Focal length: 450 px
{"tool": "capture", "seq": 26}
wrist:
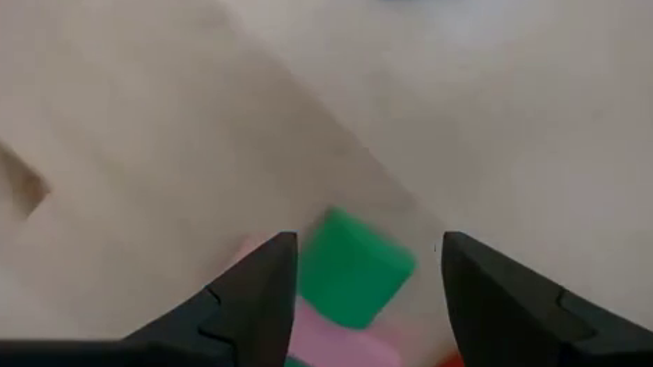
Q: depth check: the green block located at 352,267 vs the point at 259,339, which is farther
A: green block located at 352,267
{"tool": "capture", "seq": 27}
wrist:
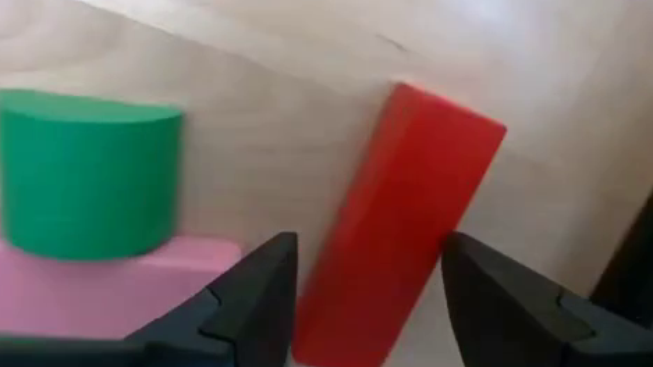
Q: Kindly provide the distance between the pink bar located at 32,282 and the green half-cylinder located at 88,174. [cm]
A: 3.3
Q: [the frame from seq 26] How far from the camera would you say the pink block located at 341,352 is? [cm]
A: 17.9
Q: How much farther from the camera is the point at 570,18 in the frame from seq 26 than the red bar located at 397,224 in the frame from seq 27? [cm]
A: 3.3
